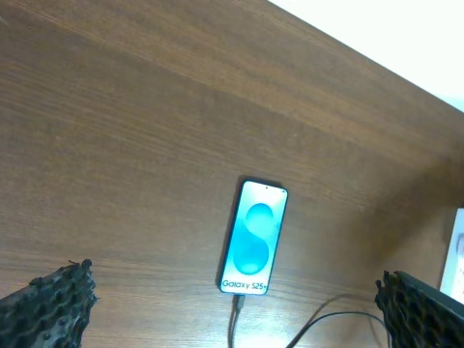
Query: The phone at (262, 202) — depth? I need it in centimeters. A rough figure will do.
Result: I'd estimate 45 cm.
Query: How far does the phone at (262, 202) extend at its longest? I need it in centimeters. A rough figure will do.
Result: Roughly 16 cm.
